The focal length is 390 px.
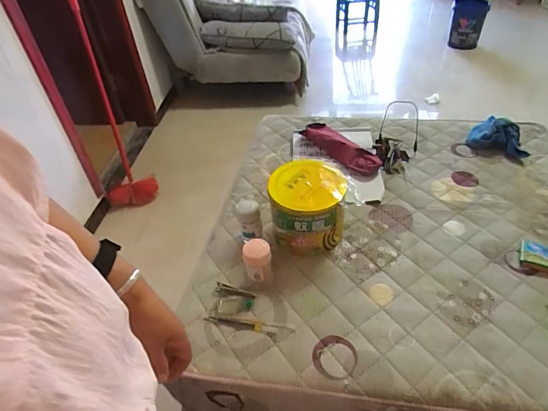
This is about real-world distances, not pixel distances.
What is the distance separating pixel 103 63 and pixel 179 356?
2.512 m

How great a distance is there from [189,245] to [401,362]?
6.465 feet

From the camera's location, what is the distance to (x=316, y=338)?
60.9 centimetres

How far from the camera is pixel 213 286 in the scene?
70.4 cm

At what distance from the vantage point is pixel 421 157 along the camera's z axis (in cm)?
95.0

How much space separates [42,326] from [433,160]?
0.899 meters

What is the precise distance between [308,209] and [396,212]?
0.814 feet

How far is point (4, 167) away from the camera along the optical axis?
243 mm

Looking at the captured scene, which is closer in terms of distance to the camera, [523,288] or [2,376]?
[2,376]

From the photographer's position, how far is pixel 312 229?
0.697 m

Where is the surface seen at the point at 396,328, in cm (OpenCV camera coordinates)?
(19.7, 19.8, 60.5)

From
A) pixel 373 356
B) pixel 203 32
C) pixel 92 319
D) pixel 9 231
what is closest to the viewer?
pixel 9 231

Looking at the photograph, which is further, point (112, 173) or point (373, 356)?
point (112, 173)

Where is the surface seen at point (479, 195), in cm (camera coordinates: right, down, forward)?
(45.5, -2.1, 82.0)

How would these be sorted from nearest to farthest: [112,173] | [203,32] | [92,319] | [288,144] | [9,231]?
[9,231]
[92,319]
[288,144]
[112,173]
[203,32]

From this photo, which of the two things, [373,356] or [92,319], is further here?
[373,356]

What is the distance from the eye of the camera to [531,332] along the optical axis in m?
0.569

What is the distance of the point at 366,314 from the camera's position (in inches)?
24.74

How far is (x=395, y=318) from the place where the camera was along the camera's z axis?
2.029 feet

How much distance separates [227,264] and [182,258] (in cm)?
171.5

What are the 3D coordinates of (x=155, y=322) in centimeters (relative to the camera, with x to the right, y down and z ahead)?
(-14.9, 14.8, 50.6)

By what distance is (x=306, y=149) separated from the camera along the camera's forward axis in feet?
3.350

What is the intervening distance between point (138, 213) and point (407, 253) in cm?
202.3
